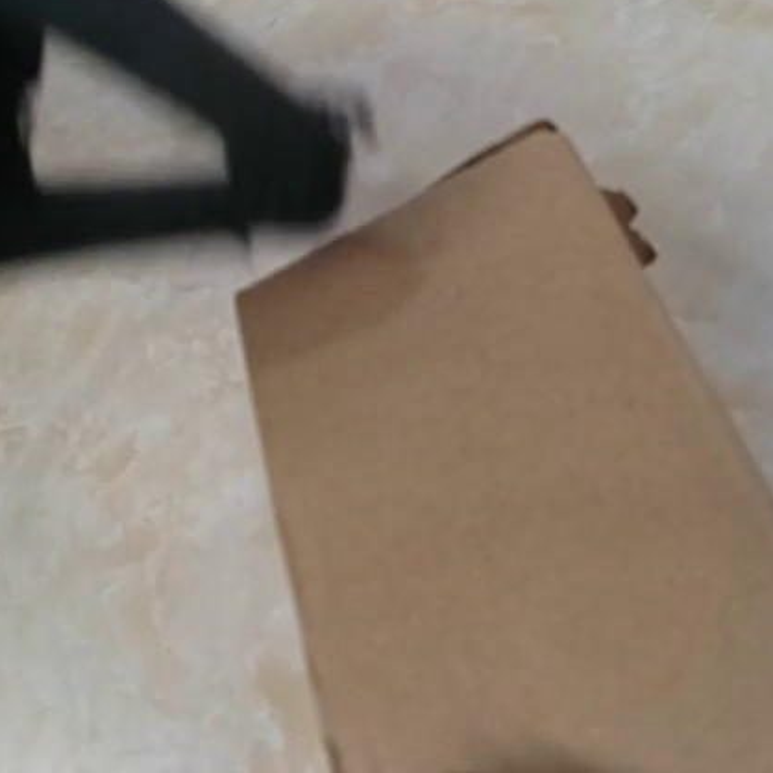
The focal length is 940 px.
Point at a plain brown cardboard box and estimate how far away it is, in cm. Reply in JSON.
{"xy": [553, 577], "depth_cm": 10.7}
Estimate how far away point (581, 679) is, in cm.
9.9
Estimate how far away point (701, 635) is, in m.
0.096
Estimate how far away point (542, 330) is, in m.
0.128
